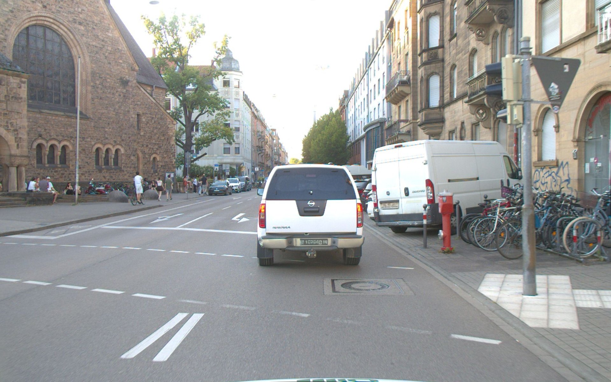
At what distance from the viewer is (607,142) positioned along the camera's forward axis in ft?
54.5

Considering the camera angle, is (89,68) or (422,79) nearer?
(422,79)

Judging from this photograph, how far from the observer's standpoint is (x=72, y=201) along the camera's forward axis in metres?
30.4

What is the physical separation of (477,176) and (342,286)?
8.30 meters

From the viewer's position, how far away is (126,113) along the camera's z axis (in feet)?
145

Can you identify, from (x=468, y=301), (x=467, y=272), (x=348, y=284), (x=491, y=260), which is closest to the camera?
(x=468, y=301)

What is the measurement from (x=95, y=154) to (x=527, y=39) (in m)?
39.9

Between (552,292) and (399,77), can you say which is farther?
(399,77)

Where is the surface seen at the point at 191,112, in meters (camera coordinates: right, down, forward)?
(-16.49, -9.92, 71.14)

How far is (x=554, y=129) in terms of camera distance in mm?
18425

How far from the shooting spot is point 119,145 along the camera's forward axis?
1716 inches

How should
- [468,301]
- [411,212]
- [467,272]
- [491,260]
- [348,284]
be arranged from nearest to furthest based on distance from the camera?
1. [468,301]
2. [348,284]
3. [467,272]
4. [491,260]
5. [411,212]

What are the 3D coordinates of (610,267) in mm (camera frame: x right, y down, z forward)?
(4674, 1182, 8003)

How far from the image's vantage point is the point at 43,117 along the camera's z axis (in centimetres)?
3690

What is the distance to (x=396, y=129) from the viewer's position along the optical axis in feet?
135

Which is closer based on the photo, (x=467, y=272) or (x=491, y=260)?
(x=467, y=272)

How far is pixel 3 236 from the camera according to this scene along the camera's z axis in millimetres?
15502

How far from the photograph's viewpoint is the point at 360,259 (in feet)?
29.6

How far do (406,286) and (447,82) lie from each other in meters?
26.2

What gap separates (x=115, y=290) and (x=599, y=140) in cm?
1557

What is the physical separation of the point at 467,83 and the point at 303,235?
1842 cm

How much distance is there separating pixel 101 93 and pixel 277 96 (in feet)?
53.4

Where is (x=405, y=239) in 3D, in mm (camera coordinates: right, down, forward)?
(2425, 1263, 13115)
